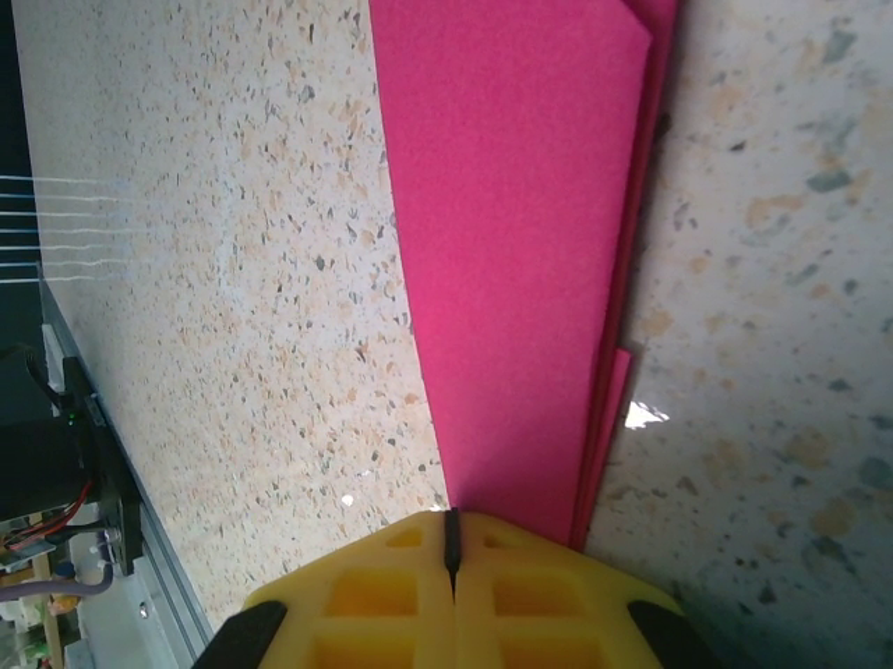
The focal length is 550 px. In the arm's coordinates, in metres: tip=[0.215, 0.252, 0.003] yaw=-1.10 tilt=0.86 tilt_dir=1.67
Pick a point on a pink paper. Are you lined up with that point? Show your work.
Pink paper: pixel (509, 98)
Going straight down, the gripper lands at: (474, 534)
Gap right in the picture ≈ 0.011 m
Gap up in the picture ≈ 0.070 m
Picture right, in the arm's axes = (cos(yaw), sin(yaw)) = (cos(-1.10), sin(-1.10)) = (0.454, -0.891)
Picture up, in the arm's axes = (-sin(yaw), cos(yaw)) = (0.891, 0.454)
Move = gap right × picture right + gap up × picture up = 0.011 × (0.454, -0.891) + 0.070 × (0.891, 0.454) = (0.067, 0.022) m
Target = tip + move = (0.215, 0.252) + (0.067, 0.022) = (0.282, 0.274) m
Distance to move = √(0.067² + 0.022²) = 0.071 m
Lined up (within 0.02 m)? 0.071 ≥ 0.02, so no
